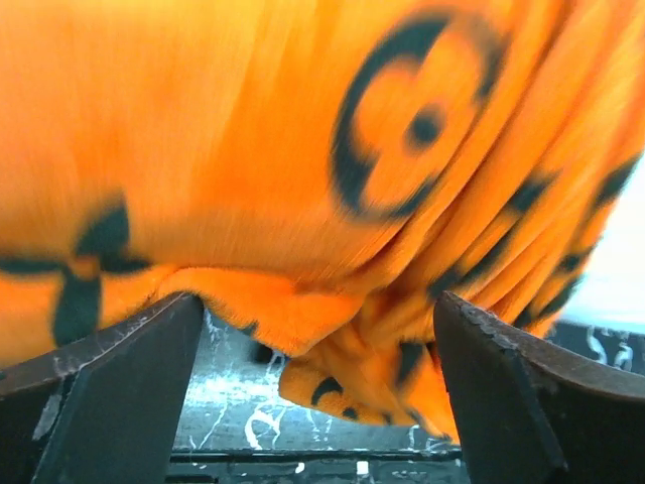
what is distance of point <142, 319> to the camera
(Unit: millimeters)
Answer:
~111 mm
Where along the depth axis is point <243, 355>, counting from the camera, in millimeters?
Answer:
~327 mm
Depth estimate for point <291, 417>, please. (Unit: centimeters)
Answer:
~33.5 cm
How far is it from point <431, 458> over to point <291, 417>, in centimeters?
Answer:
~13.6 cm
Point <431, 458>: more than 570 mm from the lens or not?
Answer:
no
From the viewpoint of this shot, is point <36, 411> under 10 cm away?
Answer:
yes
